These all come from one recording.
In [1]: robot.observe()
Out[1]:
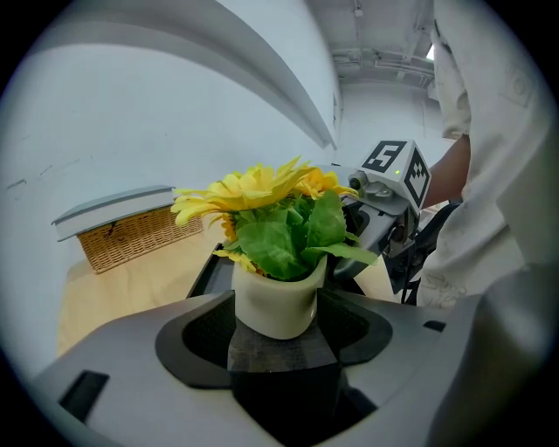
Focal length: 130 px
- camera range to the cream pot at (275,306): 9.0 centimetres.
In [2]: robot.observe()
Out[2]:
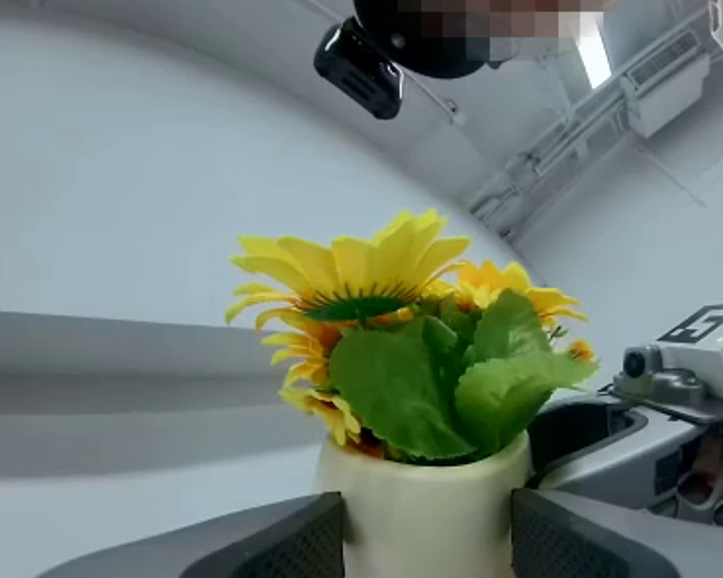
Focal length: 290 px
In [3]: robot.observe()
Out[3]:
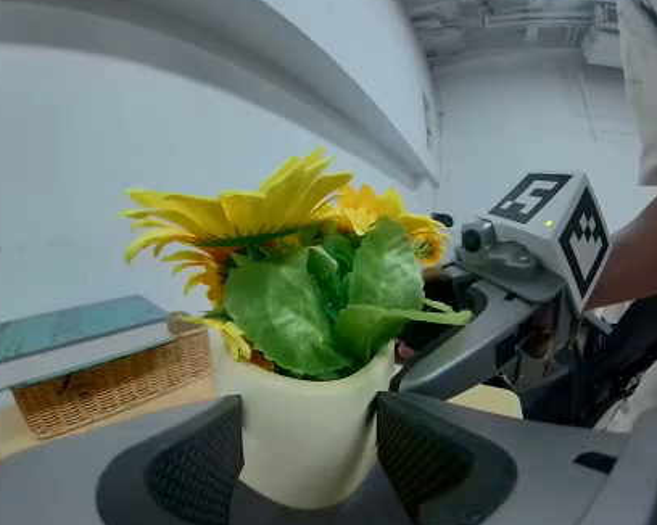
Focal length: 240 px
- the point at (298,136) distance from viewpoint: 74.0 centimetres.
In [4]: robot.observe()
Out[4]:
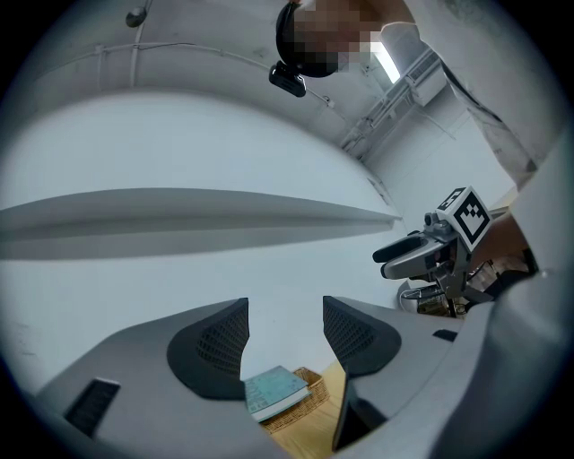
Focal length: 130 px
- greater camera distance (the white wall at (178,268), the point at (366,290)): The point at (366,290).
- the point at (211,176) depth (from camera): 41.9 centimetres.
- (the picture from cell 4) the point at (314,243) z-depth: 74.6 centimetres.
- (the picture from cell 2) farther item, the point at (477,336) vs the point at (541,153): The point at (541,153).
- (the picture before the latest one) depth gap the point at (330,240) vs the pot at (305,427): 2.4 centimetres.
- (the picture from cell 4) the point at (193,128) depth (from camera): 50.6 centimetres.
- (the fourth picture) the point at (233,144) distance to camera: 58.7 centimetres.
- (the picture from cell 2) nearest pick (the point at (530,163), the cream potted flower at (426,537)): The cream potted flower at (426,537).
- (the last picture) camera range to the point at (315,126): 174.6 centimetres.
